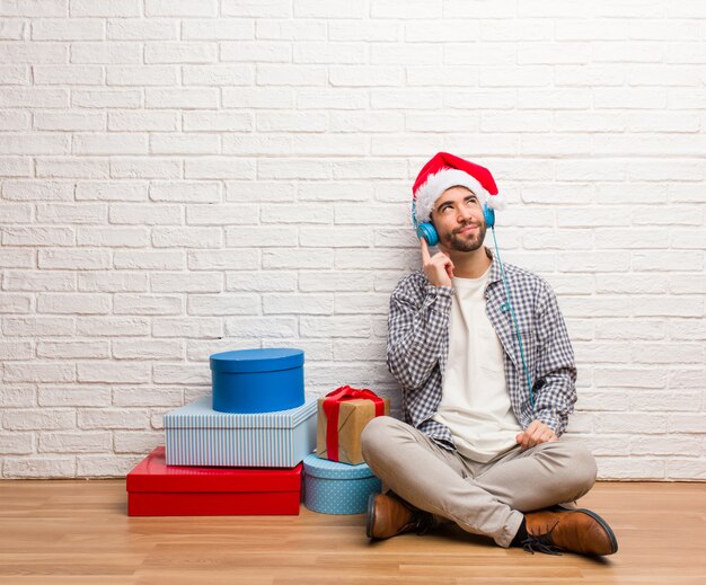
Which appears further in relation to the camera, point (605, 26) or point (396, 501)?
point (605, 26)

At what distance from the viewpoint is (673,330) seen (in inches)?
98.2

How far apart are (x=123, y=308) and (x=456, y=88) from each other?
4.64 ft

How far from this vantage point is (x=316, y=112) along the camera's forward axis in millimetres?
2512

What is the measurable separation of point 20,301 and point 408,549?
5.32 ft

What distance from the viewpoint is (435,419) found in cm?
221

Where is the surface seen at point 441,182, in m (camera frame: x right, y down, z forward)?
(0.28, -0.35, 2.27)

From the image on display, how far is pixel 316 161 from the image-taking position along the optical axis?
8.25 feet

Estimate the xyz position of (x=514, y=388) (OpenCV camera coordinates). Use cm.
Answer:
(51, 30, 223)

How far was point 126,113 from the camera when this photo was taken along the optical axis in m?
2.52

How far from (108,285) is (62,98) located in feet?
2.24

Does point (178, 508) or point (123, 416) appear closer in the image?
point (178, 508)

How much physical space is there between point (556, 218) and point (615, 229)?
21 cm

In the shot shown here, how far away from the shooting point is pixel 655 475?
2.50 m

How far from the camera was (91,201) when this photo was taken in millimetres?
2525

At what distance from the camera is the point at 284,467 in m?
2.20

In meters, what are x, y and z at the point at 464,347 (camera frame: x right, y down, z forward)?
(0.36, 0.18, 2.27)

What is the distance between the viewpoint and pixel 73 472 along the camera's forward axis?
254 cm

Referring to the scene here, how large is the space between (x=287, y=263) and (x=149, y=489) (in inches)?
34.9

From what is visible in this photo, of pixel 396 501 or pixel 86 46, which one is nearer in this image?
pixel 396 501

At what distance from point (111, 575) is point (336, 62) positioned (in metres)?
1.77
